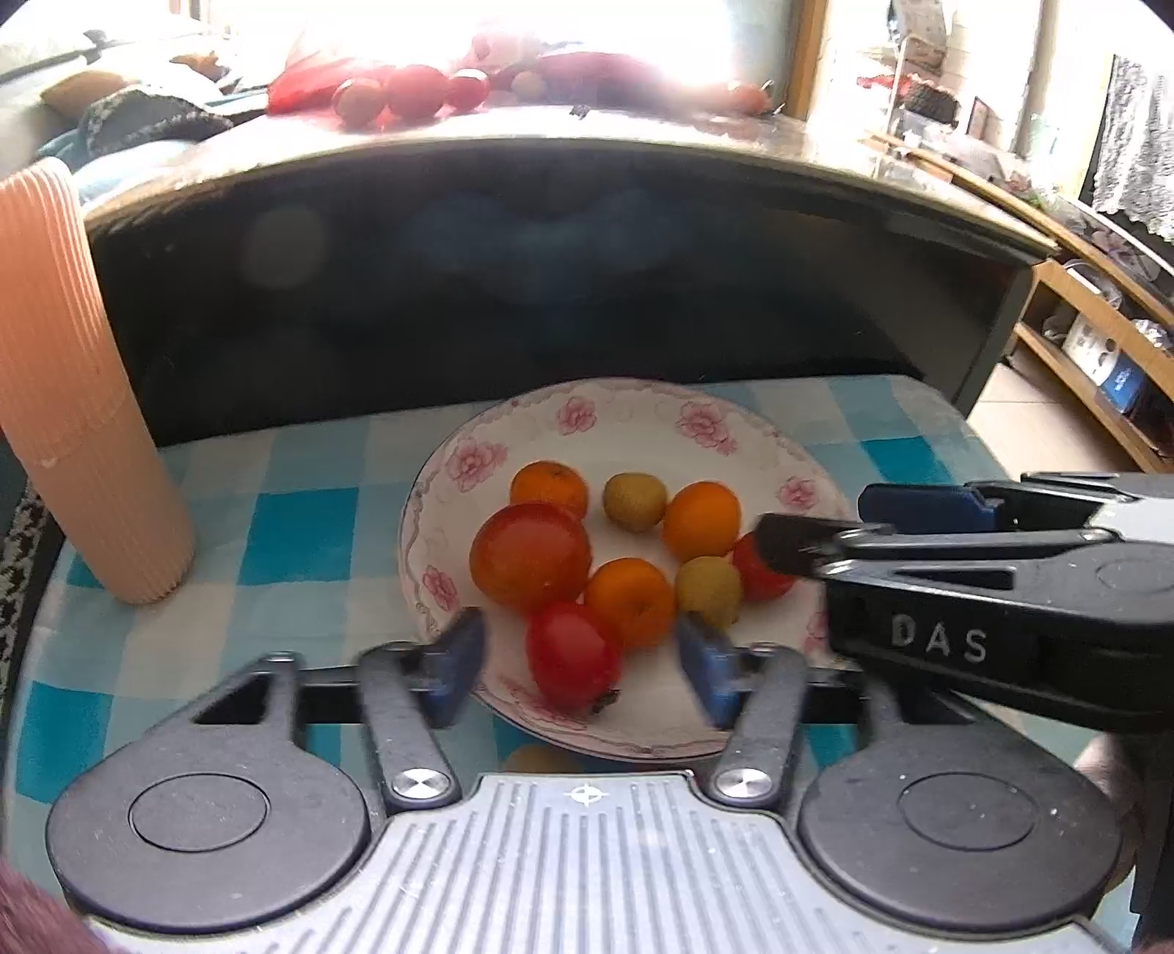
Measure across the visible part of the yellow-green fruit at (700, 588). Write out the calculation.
Actual size ≈ 2.6 cm
Endpoints: (675, 582), (742, 598)
Size in the image = √((742 − 675)² + (598 − 582)²) = 69 px
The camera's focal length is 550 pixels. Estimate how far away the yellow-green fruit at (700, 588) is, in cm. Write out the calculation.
Depth = focal length × actual size ÷ size in the image = 550 × 2.6 ÷ 69 = 20.7 cm
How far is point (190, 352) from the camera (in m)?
0.227
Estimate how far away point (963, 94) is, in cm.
109.4
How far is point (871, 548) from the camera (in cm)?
12.3
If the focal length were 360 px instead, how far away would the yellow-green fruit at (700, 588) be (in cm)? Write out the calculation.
Depth = focal length × actual size ÷ size in the image = 360 × 2.6 ÷ 69 = 13.6 cm
